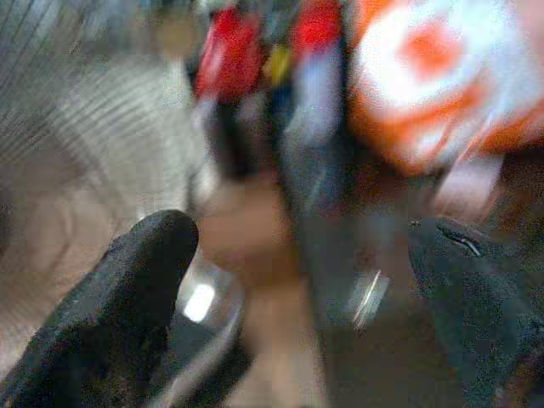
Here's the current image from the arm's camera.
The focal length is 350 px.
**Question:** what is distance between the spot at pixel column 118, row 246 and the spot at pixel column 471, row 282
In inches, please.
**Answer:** Approximately 3.0 inches.

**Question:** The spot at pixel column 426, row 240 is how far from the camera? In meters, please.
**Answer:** Depth: 0.094 meters.

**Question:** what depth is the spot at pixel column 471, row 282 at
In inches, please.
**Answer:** Close to 2.8 inches.

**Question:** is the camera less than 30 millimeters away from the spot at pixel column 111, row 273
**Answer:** no

